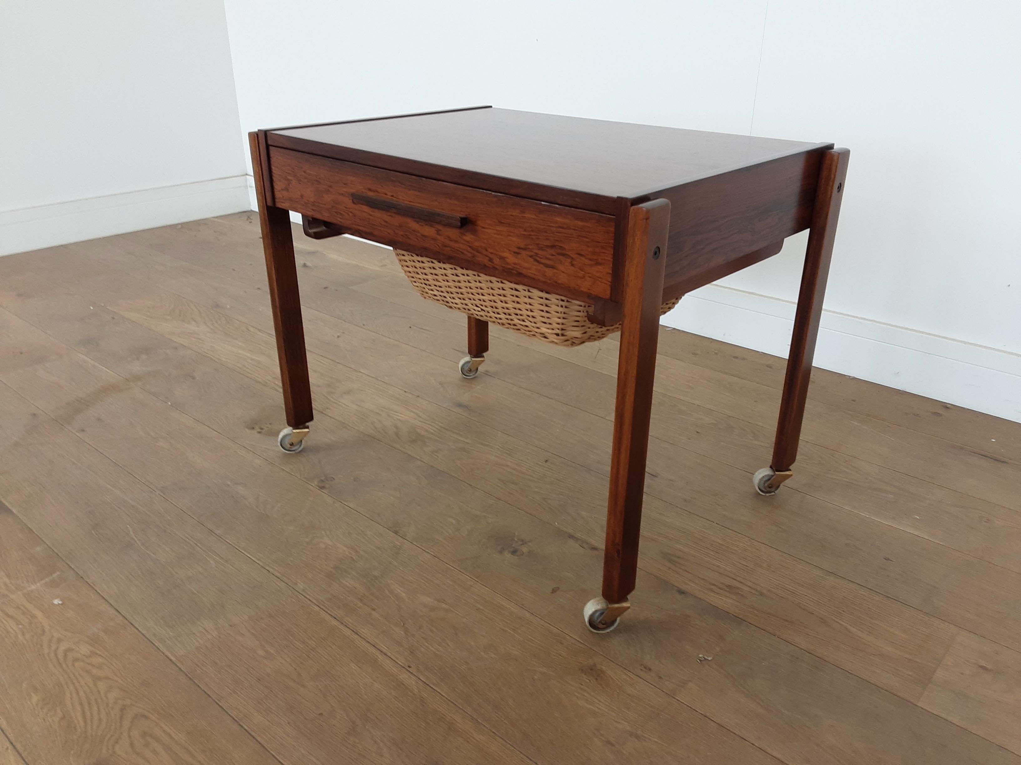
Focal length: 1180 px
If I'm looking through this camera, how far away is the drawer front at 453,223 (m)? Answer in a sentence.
The estimated depth of the drawer front at 453,223 from the camera is 1.371 metres.
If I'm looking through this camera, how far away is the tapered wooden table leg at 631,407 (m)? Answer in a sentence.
The estimated depth of the tapered wooden table leg at 631,407 from the camera is 1.304 metres.
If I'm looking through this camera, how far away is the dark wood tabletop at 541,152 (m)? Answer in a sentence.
The estimated depth of the dark wood tabletop at 541,152 from the camera is 1.438 metres.
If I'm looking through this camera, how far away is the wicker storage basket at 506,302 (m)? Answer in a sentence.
The estimated depth of the wicker storage basket at 506,302 from the camera is 1.538 metres.
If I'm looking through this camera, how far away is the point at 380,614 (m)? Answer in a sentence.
The estimated depth of the point at 380,614 from the camera is 1.436 metres.
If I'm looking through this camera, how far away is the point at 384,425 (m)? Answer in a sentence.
The estimated depth of the point at 384,425 from the camera is 1.883 metres.
